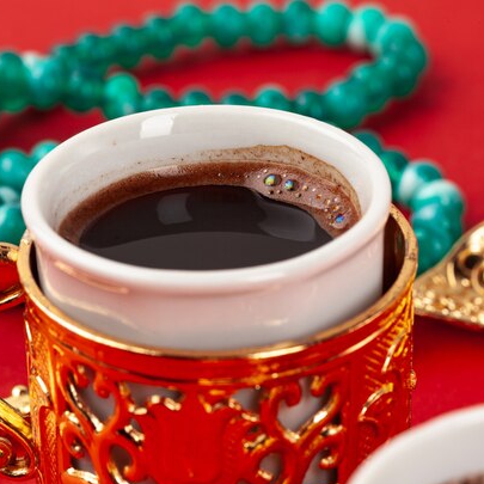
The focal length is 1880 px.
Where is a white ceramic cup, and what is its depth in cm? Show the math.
Pixel: (204, 292)
Endpoints: (25, 220), (380, 249)
Apparent span = √((380 − 25)² + (249 − 220)²) = 356 px
Real span ≈ 5.5 cm
Depth = focal length × real span ÷ apparent span = 1880 × 5.5 ÷ 356 = 29.0 cm
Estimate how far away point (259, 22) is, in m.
0.528
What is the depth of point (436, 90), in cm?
51.3
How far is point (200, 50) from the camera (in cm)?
54.3
